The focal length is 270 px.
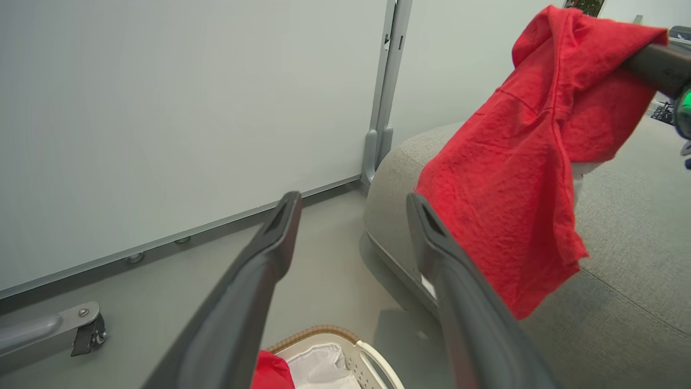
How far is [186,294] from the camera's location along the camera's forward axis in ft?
1.868

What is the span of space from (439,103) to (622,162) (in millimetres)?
593

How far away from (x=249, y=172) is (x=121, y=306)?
15.45 inches

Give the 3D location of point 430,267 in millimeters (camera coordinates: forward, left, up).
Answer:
(83, -26, -26)

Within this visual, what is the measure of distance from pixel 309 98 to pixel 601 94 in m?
0.558

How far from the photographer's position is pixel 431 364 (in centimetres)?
50.8

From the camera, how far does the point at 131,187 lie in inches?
19.68

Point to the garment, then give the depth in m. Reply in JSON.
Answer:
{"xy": [518, 189], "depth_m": 0.200}

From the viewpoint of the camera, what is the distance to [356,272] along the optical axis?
66.5 centimetres

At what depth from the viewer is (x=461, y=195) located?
23.0 centimetres

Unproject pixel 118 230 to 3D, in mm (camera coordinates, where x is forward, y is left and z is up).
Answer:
(523, 475, -94)

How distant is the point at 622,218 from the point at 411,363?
427 mm

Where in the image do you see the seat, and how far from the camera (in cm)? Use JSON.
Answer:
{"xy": [637, 260], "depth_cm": 30.2}

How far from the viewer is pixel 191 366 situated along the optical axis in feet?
0.163

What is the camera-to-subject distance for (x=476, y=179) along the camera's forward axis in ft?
0.733

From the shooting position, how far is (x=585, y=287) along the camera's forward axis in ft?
1.005

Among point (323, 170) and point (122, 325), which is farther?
point (323, 170)

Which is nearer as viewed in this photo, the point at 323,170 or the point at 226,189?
the point at 226,189

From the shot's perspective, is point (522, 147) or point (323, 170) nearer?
point (522, 147)
